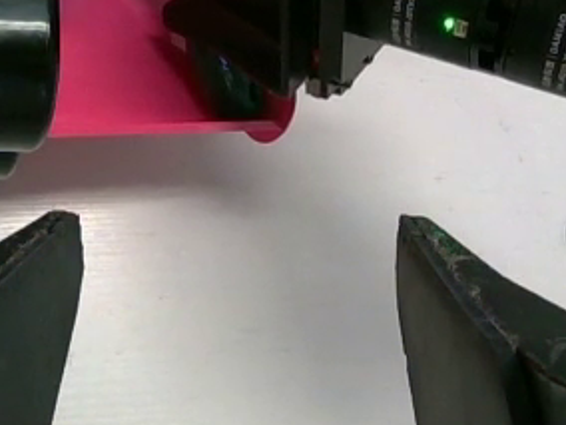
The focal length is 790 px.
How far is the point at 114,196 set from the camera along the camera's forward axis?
41.9 centimetres

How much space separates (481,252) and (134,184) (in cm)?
24.4

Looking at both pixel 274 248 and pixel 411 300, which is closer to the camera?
pixel 411 300

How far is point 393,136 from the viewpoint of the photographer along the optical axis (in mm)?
512

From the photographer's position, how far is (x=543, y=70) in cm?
26.8

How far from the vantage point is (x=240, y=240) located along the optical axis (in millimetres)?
451

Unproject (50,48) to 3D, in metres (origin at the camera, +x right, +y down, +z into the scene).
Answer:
(-0.070, -0.049, 0.232)

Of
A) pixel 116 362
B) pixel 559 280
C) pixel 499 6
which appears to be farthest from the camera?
pixel 559 280

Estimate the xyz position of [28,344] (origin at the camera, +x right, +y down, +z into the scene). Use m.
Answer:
(-0.038, 0.020, 0.118)

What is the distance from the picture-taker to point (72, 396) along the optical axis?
39.7 centimetres

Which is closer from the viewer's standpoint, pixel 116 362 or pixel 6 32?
pixel 6 32

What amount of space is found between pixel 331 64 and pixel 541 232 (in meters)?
0.316

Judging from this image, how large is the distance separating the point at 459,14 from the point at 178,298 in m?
0.230

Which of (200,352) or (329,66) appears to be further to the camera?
(200,352)

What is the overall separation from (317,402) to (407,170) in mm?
158

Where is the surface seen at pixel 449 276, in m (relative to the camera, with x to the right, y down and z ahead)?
(0.023, 0.009, 0.111)

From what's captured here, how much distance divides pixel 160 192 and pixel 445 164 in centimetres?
20.4

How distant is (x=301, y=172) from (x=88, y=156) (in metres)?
0.131

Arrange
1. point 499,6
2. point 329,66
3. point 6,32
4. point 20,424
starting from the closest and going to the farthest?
point 20,424 < point 6,32 < point 499,6 < point 329,66

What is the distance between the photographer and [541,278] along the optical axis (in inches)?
21.94

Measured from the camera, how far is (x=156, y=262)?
1.398ft

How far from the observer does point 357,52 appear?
1.004ft

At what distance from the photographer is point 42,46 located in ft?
0.753
